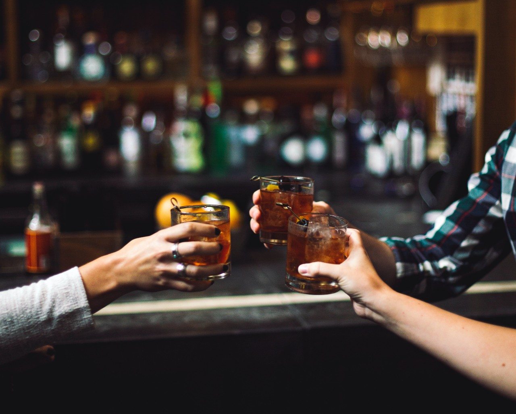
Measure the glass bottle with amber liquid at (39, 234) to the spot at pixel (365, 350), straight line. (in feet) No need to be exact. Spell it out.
two feet
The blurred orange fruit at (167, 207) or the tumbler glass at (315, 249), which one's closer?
the tumbler glass
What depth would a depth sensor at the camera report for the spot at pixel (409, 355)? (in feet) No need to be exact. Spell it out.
five feet
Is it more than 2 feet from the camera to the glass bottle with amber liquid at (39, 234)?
yes
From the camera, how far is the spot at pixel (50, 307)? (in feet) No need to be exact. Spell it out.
four feet
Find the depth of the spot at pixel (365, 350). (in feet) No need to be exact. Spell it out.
five feet
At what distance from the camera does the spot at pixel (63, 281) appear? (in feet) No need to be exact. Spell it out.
four feet
